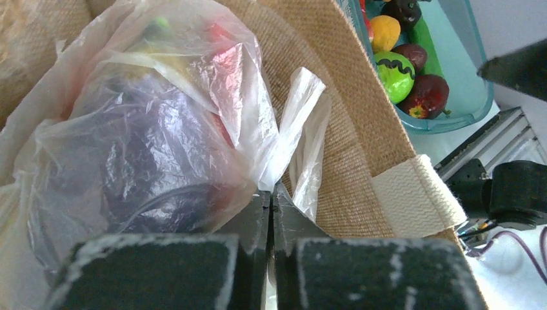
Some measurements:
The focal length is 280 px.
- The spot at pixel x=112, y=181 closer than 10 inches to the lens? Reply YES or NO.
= YES
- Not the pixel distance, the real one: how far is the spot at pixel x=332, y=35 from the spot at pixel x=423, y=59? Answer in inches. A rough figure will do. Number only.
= 15
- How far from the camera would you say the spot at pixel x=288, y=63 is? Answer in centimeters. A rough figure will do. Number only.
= 18
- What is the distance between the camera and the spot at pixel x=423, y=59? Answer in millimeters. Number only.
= 451
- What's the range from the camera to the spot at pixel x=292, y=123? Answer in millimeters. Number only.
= 141
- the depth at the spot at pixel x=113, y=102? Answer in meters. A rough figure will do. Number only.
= 0.12
